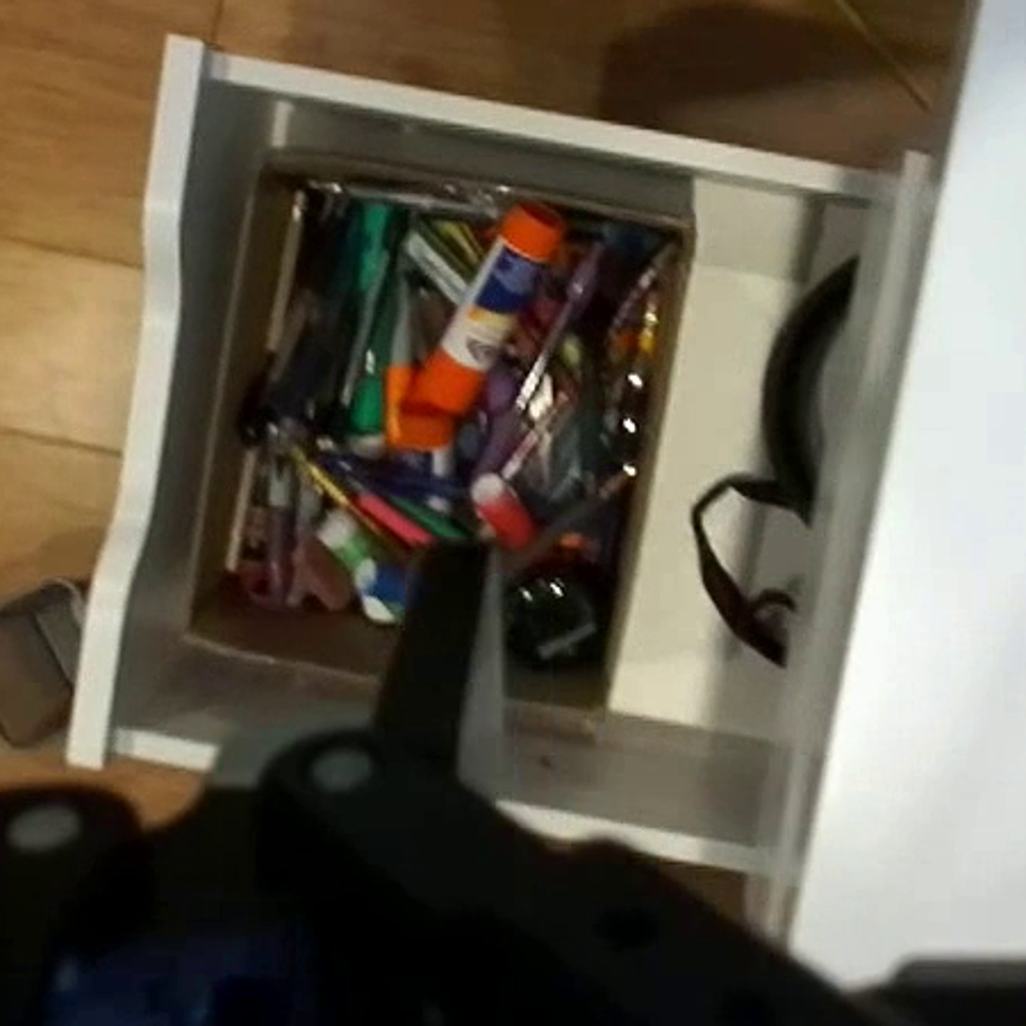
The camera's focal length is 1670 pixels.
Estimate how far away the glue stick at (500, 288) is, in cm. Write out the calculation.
Real size ≈ 11.0 cm
Endpoints: (432, 411), (546, 208)
Size in the image = √((546 - 432)² + (411 - 208)²) = 233 px
Distance = focal length × real size / size in the image = 1670 × 11.0 / 233 = 78.8 cm
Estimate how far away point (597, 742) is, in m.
0.815
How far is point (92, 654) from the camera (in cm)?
74.8
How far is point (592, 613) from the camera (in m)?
0.799
